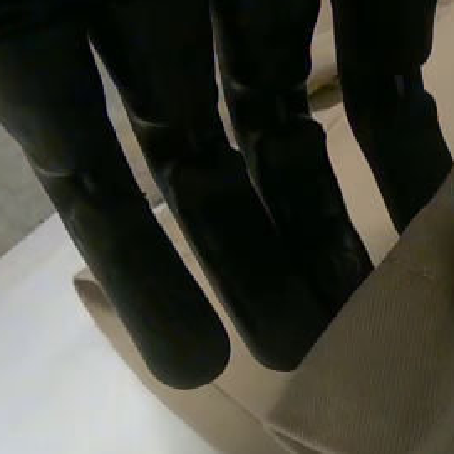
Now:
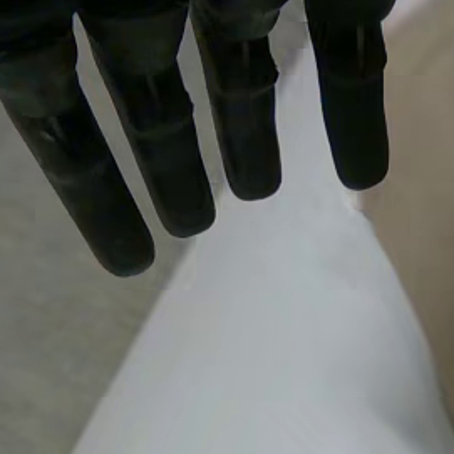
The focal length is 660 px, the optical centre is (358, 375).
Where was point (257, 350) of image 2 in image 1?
[53, 308]
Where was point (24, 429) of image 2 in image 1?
out of view
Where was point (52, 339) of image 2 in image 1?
out of view
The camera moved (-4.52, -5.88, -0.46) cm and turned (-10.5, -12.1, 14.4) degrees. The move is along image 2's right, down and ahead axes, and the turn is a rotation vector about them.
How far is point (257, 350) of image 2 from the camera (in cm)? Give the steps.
Match in image 1: (53, 308)
Lens distortion: small
With the camera's turn undone = (53, 308) rotated by (10.5, 12.1, -14.4) degrees = (182, 251)
Shift in y = 251 - 350 = -99 px
Pixels from centre = 251 - 375 = -124 px
Depth = (focal length * move down - pixels from centre * move ahead) / shift = (660 * (-5.88) - (-124) * (-0.46)) / (-99) = (-3880.8 - 57.04) / (-99) = -3937.84 / (-99) = 39.8 cm
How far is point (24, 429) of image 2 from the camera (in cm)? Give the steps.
Match in image 1: out of view, so can't triangulate
Depth by eye ~ 63.3 cm
